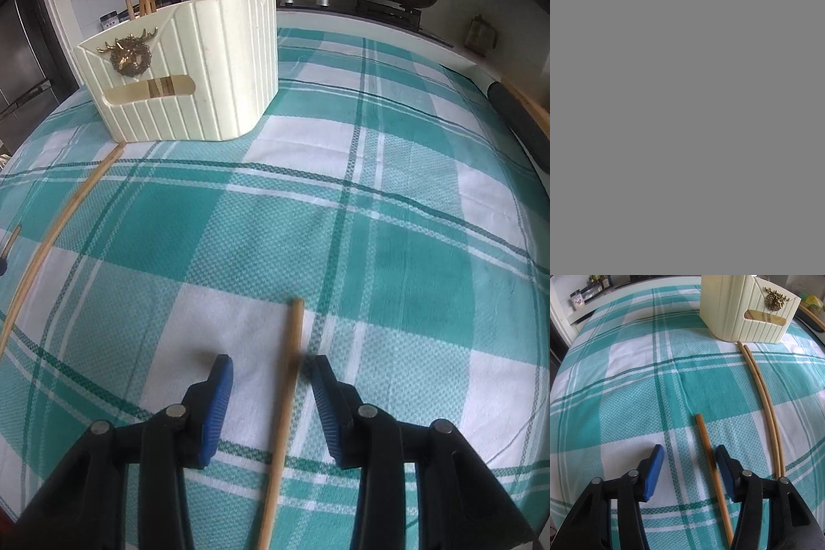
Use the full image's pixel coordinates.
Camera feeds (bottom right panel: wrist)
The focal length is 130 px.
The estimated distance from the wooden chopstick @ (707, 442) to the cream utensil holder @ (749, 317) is 19cm.
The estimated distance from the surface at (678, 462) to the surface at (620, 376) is 13cm.
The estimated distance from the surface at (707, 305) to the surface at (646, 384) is 18cm.
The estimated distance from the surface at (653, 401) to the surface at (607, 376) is 9cm.
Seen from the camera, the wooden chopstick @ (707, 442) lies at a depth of 12cm.
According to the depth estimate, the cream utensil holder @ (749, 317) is 14cm from the camera.
